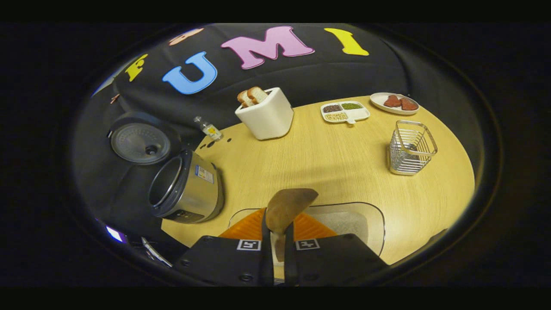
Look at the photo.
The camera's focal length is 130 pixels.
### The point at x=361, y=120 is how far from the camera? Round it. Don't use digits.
Thirty-two centimetres.

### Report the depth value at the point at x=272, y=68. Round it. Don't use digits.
Forty-one centimetres.

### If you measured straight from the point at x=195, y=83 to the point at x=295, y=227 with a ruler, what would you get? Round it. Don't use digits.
Seventy-eight centimetres.

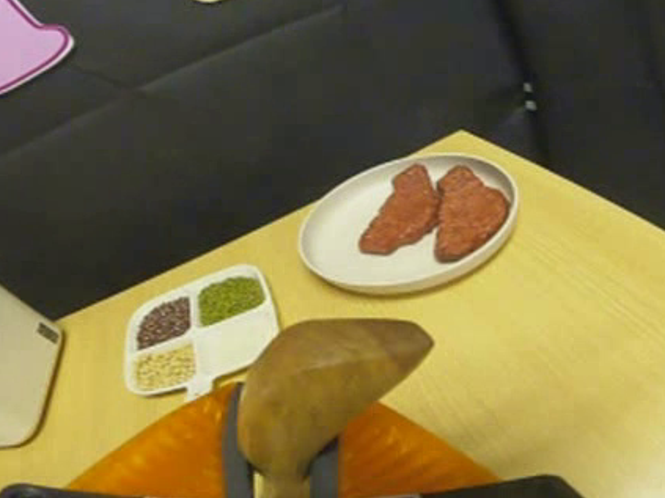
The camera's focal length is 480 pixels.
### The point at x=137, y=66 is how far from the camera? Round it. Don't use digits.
Forty-five centimetres.

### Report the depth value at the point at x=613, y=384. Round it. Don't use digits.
Twenty-three centimetres.

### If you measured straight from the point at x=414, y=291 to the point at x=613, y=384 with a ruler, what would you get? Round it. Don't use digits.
Seventeen centimetres.

